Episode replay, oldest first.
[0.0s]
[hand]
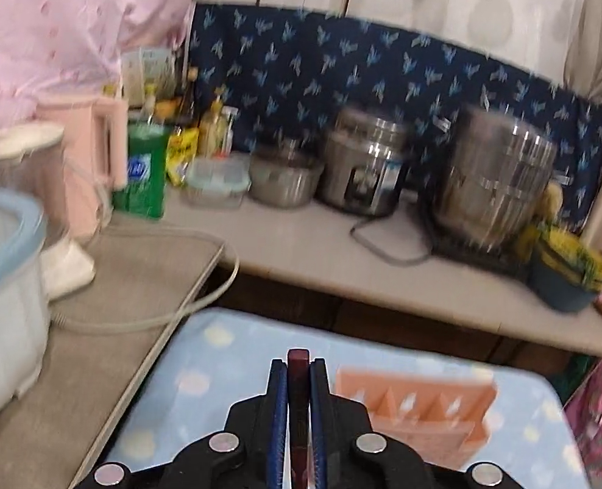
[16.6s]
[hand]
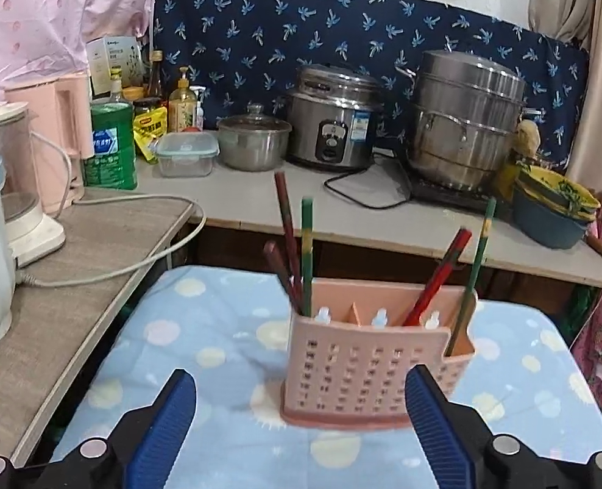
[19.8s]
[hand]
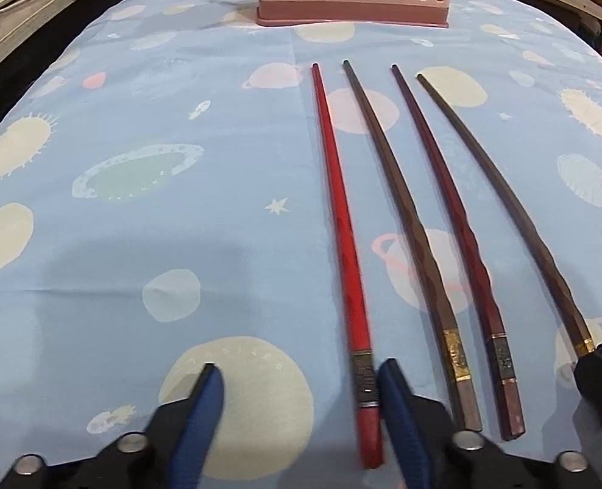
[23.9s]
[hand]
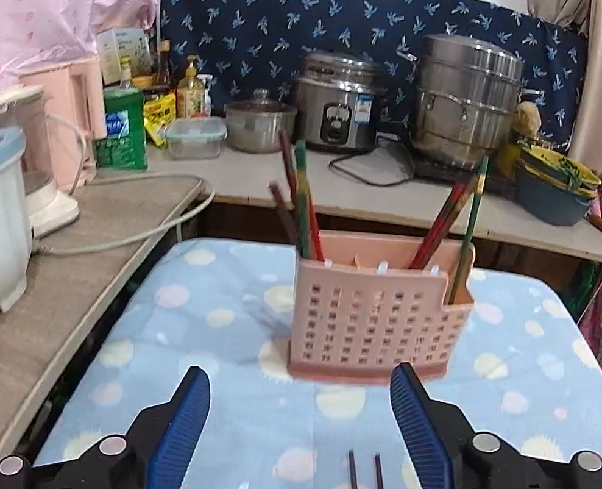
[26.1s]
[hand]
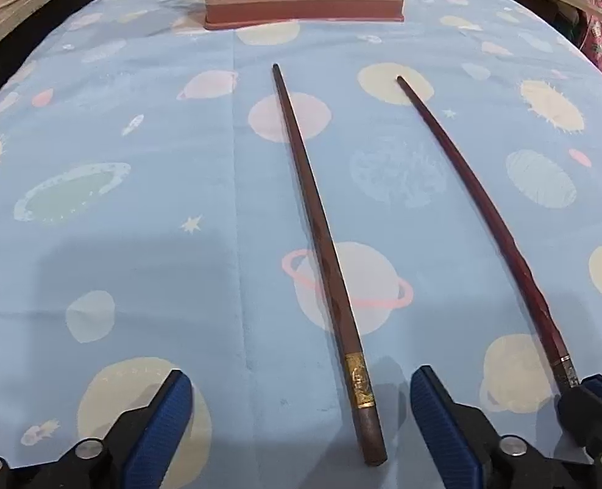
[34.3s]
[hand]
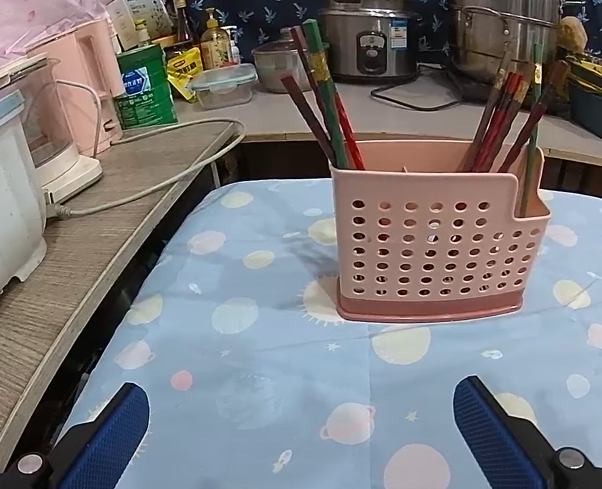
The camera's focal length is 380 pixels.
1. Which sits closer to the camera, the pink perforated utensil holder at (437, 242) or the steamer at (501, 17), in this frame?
The pink perforated utensil holder.
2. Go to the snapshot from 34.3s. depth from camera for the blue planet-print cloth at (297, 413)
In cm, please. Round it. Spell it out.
Twenty-six centimetres.
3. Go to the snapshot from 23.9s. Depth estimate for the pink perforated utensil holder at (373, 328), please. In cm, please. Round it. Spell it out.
Thirty-five centimetres.
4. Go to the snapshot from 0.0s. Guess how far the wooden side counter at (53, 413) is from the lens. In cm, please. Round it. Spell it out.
Thirty centimetres.
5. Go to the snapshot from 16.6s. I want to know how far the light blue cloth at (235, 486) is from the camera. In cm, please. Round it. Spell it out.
Twenty-nine centimetres.
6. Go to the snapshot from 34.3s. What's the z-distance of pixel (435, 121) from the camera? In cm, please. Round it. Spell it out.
Sixty-four centimetres.
